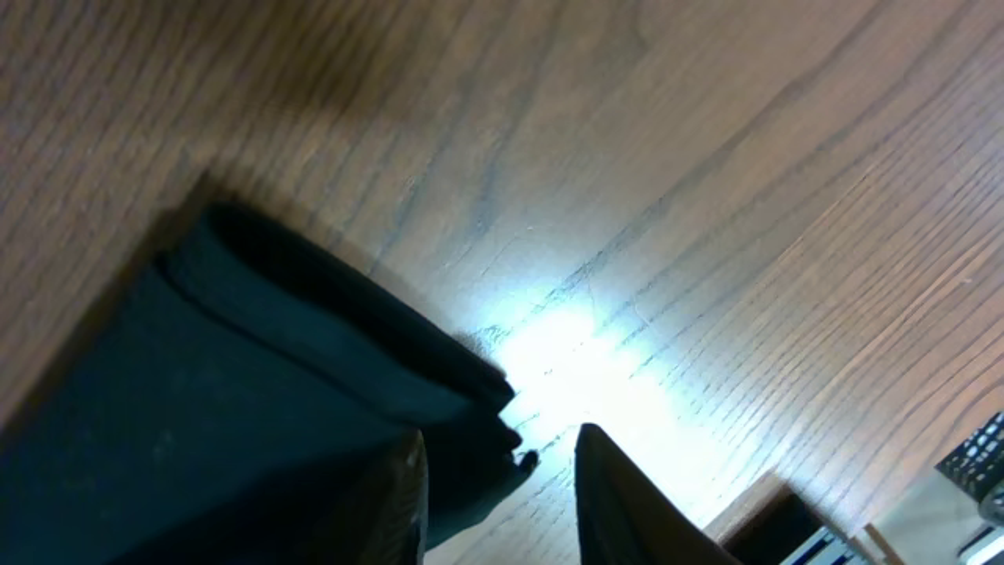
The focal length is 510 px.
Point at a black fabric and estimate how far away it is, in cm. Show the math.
Pixel: (262, 369)
Endpoints: (62, 385), (502, 380)
Size in the image = √((502 - 62)² + (385 - 380)²) = 440 px
True size ≈ 14.4 cm
Depth = focal length · true size / size in the image = 510 · 14.4 / 440 = 16.7 cm
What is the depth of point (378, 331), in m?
0.168
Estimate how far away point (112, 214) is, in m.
0.149
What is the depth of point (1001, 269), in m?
0.222
